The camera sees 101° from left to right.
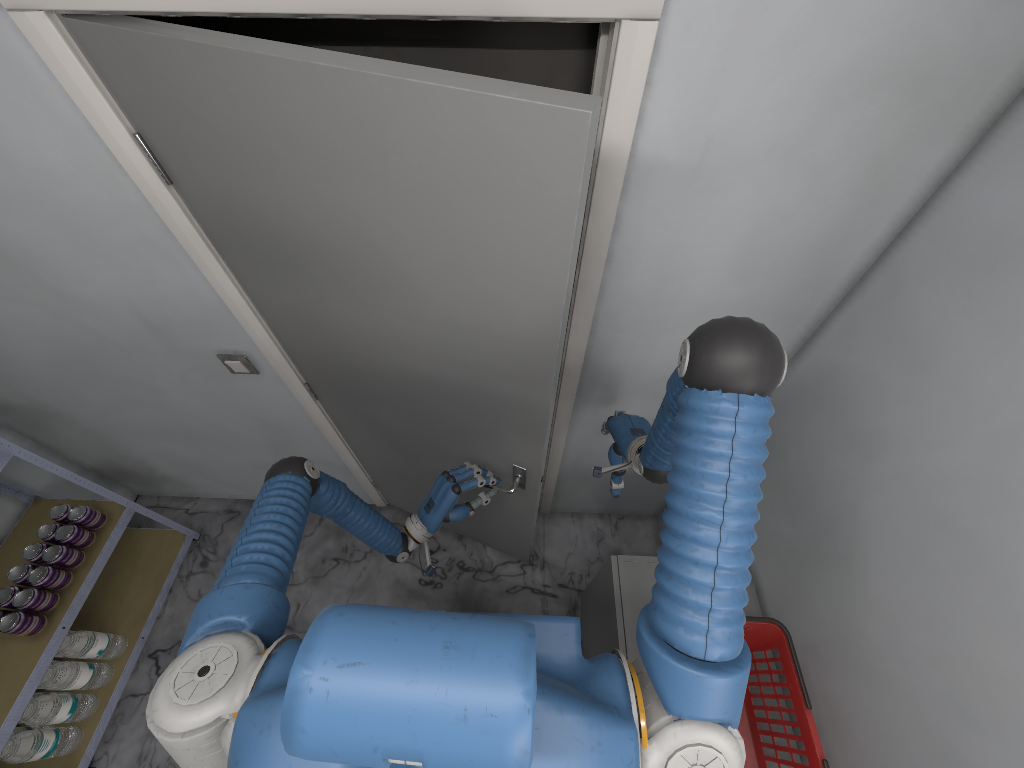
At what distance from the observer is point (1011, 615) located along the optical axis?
616 millimetres

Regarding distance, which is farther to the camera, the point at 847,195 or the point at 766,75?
the point at 847,195

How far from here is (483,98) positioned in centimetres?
46.5

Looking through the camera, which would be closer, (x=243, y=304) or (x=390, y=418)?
(x=243, y=304)

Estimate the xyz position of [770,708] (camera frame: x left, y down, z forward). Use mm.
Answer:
(-616, 774, 1016)

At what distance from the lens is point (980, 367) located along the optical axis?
66.9 cm

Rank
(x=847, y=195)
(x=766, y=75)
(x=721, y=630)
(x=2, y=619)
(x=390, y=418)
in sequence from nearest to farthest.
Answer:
(x=721, y=630), (x=766, y=75), (x=847, y=195), (x=390, y=418), (x=2, y=619)

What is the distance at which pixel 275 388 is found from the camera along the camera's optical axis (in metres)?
1.360

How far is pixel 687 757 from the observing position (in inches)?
18.43

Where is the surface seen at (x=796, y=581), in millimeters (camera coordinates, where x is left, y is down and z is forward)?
(-726, 504, 1088)

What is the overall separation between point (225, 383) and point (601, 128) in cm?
130.6

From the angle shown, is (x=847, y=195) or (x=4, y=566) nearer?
(x=847, y=195)

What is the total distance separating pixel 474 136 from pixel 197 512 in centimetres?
251.0

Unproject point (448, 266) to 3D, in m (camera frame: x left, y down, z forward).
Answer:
(0.102, -0.190, 0.688)

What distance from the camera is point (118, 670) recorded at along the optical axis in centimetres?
174.0

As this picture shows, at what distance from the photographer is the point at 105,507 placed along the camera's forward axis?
1728 mm

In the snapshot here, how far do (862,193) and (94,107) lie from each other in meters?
1.306

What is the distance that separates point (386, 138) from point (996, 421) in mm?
973

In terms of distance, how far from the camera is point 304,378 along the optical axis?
1.325 meters

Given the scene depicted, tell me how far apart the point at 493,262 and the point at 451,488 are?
72.7 cm

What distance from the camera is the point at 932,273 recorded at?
2.468ft

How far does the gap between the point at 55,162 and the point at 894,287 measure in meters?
1.589

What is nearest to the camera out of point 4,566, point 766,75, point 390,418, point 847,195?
point 766,75
